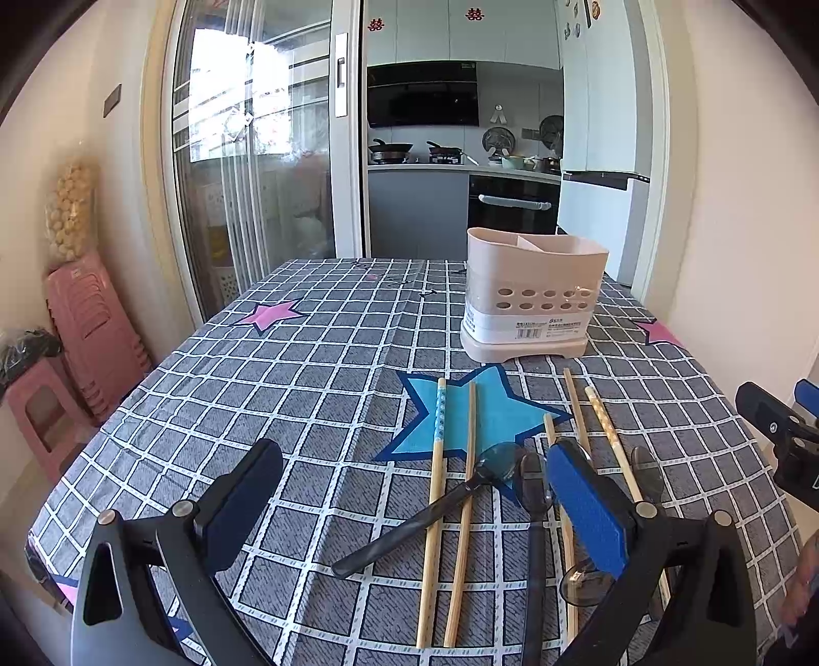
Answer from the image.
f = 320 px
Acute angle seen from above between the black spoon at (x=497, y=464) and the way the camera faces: 48 degrees
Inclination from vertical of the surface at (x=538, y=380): 90 degrees
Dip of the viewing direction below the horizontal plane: 29 degrees
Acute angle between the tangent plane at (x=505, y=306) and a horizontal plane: 88 degrees
